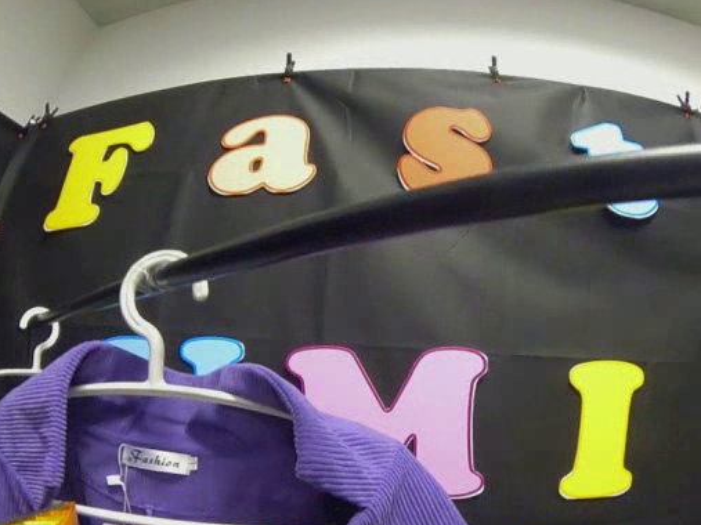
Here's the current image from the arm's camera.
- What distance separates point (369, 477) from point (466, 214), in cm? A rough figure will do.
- About 17 cm.
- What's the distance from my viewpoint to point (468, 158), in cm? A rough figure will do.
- About 89 cm from the camera.
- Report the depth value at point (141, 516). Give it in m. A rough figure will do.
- The depth is 0.22 m.
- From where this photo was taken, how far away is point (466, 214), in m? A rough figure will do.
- It's 0.15 m away.
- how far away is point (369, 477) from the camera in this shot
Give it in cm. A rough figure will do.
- I'd say 22 cm.
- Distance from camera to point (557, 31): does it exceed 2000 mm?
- nope
